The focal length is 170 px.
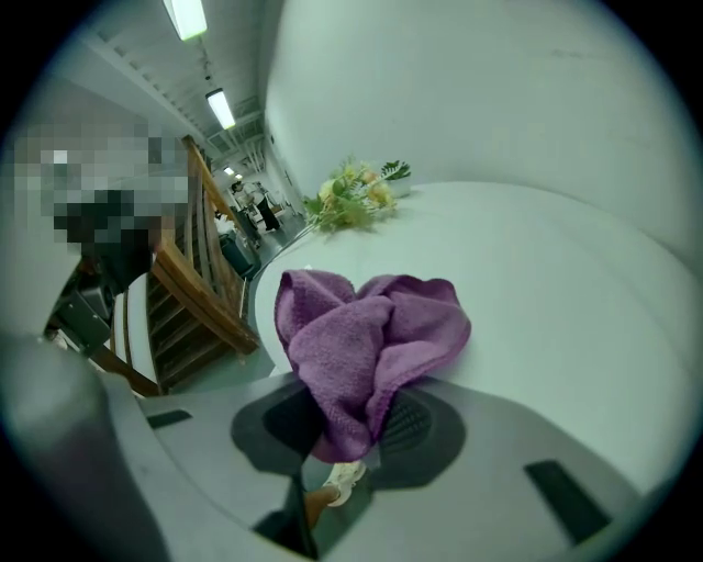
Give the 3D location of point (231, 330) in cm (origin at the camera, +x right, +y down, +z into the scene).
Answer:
(-85.9, 33.3, 98.3)

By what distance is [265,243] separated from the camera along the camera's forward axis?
3.071 metres

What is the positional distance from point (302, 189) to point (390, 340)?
9.322 ft

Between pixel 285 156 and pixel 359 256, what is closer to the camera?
pixel 359 256

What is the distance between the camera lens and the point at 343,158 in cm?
94.2

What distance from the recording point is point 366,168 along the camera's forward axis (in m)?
0.282

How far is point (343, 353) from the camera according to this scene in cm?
8.1

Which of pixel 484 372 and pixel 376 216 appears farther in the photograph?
pixel 376 216

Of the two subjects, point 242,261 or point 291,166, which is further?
point 291,166

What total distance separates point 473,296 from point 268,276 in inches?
12.23

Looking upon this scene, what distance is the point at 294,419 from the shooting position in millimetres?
66

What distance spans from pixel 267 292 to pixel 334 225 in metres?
0.196

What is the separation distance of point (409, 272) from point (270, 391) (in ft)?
0.539

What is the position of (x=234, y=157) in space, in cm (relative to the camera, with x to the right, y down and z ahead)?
(-303.7, -320.4, 306.5)

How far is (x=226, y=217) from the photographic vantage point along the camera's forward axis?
1.931 m

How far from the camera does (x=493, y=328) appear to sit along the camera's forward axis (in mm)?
103

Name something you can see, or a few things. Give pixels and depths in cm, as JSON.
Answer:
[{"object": "cloth", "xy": [368, 349], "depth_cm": 8.4}]

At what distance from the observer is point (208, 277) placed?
1074 millimetres
